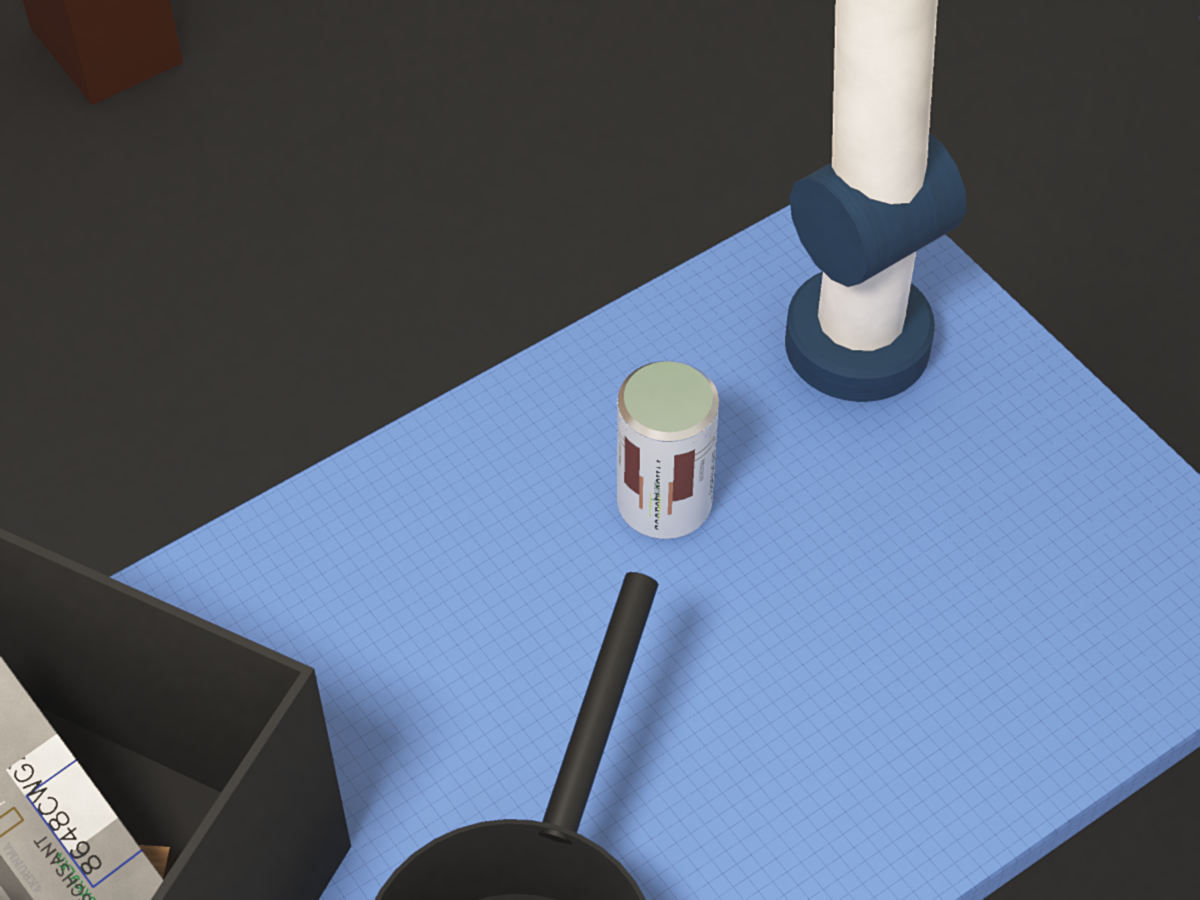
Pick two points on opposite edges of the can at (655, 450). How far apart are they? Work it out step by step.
Real span: about 6.5 cm
Opposite edges: (617, 450), (715, 450)
Span in pixels = 715 - 617 = 98 px
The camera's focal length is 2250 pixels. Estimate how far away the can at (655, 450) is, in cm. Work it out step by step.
Depth = focal length * real span / span in pixels = 2250 * 6.5 / 98 = 149.2 cm
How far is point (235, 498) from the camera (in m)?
2.67
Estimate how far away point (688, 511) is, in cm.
152.0
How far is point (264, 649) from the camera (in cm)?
124.0
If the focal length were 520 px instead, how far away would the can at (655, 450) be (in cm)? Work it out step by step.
Depth = focal length * real span / span in pixels = 520 * 6.5 / 98 = 34.5 cm
